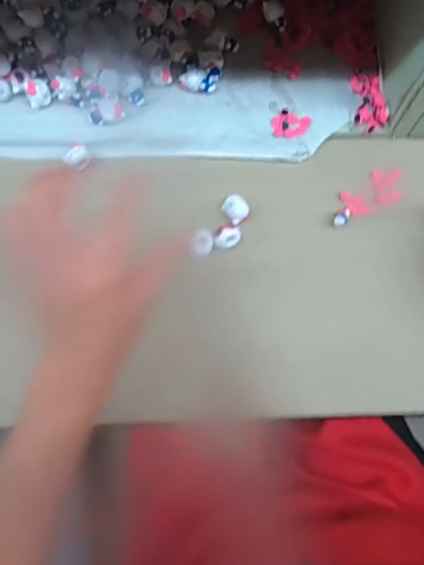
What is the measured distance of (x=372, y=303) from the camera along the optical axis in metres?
0.464

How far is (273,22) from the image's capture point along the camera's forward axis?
45.7cm

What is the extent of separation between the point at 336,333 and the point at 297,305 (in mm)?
50

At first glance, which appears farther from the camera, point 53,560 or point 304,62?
point 304,62

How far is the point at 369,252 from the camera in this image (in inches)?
18.02

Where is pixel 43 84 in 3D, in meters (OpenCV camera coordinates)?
(-0.164, -0.194, 0.433)

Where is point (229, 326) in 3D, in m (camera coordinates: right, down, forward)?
(0.019, 0.047, 0.501)

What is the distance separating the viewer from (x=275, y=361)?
0.497 metres

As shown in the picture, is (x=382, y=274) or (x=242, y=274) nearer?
(x=382, y=274)

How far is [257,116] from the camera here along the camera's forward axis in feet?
1.470

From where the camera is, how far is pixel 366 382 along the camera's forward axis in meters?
0.467

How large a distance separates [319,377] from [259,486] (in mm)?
123

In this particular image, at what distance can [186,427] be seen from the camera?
482 millimetres

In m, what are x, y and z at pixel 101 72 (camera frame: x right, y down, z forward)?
(-0.107, -0.203, 0.425)

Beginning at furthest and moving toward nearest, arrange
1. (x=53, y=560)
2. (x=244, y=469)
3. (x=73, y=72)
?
(x=244, y=469), (x=73, y=72), (x=53, y=560)

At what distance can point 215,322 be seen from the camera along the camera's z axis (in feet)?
1.642

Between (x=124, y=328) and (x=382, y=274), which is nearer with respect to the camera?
(x=124, y=328)

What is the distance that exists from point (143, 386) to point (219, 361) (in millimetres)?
83

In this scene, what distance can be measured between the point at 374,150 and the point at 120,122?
25.8 cm

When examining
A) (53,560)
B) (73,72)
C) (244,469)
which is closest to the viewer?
(53,560)

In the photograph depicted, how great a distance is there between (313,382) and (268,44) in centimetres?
36.4

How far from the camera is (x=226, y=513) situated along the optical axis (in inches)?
18.37

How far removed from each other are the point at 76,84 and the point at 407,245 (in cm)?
36.2
